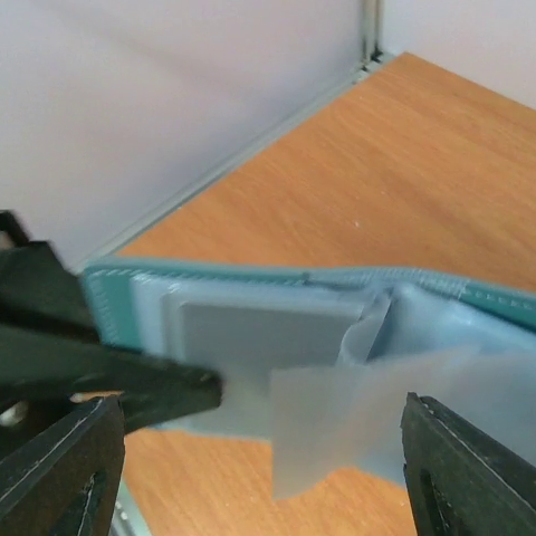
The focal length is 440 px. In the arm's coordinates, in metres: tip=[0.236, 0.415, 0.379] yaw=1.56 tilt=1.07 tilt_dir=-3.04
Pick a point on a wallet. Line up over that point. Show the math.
Wallet: at (318, 351)
Going straight down, the gripper lands at: (289, 459)
Gap right in the picture ≈ 0.013 m
Gap up in the picture ≈ 0.022 m
Picture right, in the arm's axes = (cos(yaw), sin(yaw)) = (cos(1.56), sin(1.56)) = (0.011, 1.000)
Picture up, in the arm's axes = (-sin(yaw), cos(yaw)) = (-1.000, 0.011)
Move = gap right × picture right + gap up × picture up = 0.013 × (0.011, 1.000) + 0.022 × (-1.000, 0.011) = (-0.022, 0.013) m
Target = tip + move = (0.236, 0.415) + (-0.022, 0.013) = (0.214, 0.428) m
Length of the move = √((-0.022)² + 0.013²) = 0.026 m
Lined up before the move (within 0.02 m)? 0.026 ≥ 0.02, so no
